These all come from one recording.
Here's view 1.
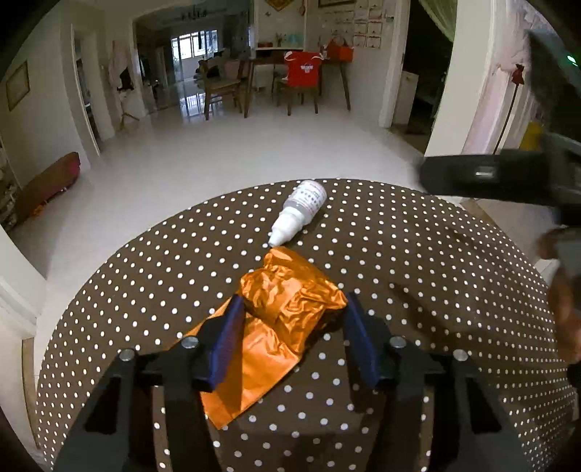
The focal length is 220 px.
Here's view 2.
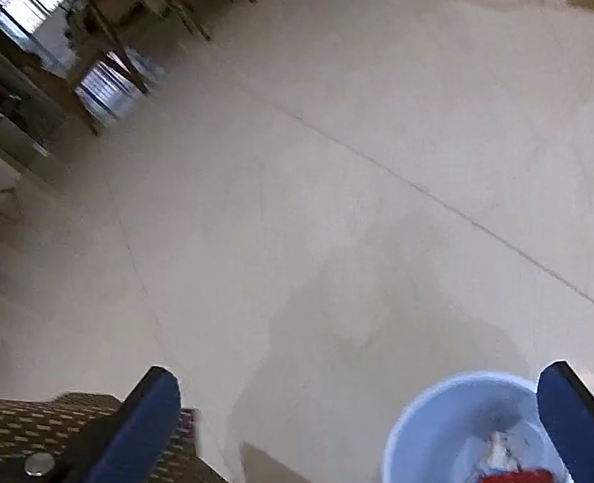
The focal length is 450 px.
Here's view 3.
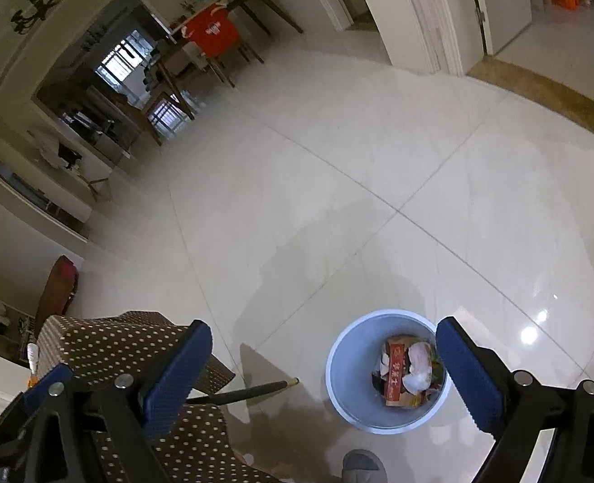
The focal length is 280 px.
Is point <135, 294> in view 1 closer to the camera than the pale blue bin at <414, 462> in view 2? Yes
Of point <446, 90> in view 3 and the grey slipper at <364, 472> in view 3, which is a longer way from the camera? Point <446, 90> in view 3
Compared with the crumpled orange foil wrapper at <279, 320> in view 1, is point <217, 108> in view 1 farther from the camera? Yes
